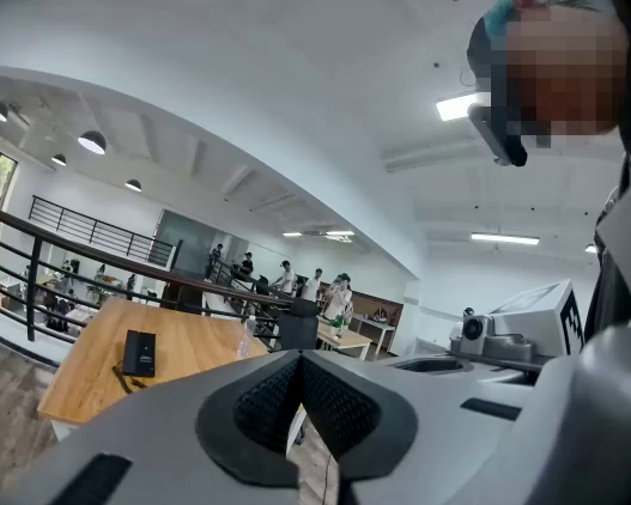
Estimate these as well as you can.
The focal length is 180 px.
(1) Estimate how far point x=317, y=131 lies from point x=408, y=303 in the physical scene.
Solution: My estimate is 436.8 centimeters.
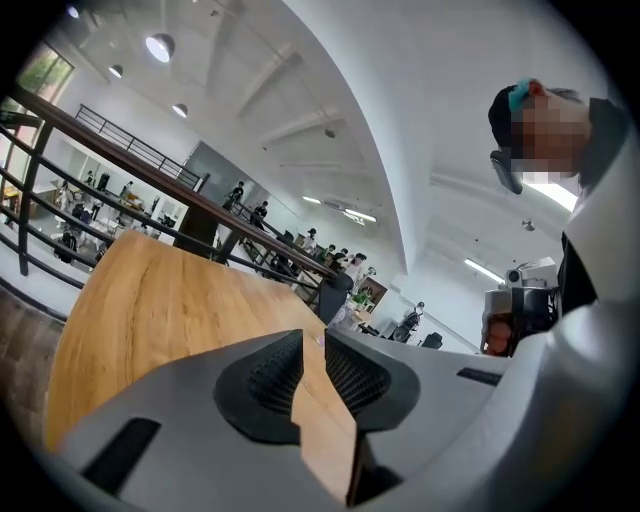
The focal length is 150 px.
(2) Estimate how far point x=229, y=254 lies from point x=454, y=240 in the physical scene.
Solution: My estimate is 468.2 centimeters.
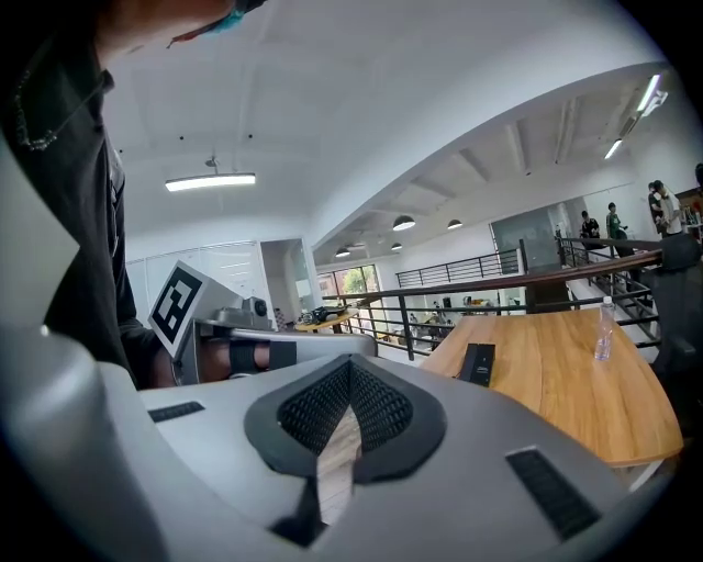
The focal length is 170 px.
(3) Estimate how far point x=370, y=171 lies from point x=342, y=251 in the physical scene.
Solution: My estimate is 413.3 centimeters.
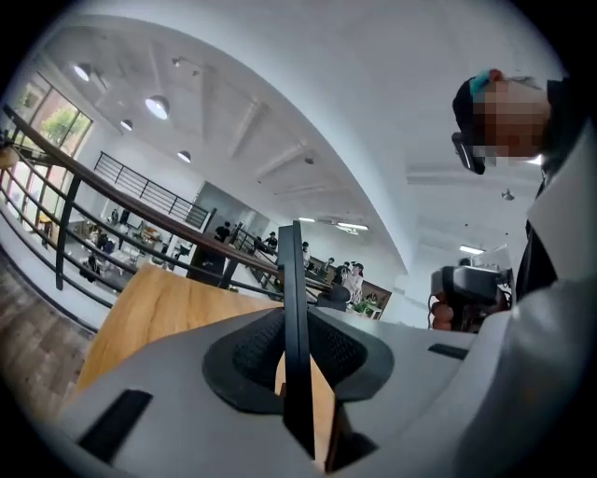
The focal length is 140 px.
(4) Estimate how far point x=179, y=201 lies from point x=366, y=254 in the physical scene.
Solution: My estimate is 782.2 centimeters.
